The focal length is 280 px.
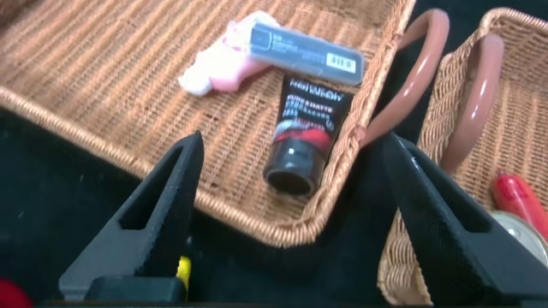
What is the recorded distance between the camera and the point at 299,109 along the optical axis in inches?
9.90

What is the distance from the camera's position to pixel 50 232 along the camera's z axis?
236 millimetres

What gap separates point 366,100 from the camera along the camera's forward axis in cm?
23.2

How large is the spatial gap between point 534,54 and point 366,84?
0.646ft

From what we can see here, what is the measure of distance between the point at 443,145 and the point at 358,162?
77 mm

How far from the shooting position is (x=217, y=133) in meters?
0.272

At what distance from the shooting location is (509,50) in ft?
0.994

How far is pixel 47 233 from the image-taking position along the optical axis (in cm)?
23.5

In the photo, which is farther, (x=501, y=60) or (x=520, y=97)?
(x=520, y=97)

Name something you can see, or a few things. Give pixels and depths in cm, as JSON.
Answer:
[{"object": "black tube", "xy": [301, 128], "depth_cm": 23.5}]

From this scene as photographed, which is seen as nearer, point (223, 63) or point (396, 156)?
point (396, 156)

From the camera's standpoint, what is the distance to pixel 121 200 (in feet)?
0.820

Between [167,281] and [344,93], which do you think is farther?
[344,93]

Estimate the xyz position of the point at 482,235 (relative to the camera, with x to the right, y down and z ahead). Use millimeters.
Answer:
(62, 23, 81)

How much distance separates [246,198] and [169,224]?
0.161 meters

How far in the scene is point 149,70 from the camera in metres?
0.293

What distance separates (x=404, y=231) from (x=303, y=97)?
149mm

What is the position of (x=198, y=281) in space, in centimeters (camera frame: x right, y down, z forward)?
(-6.1, 10.3, 23.0)
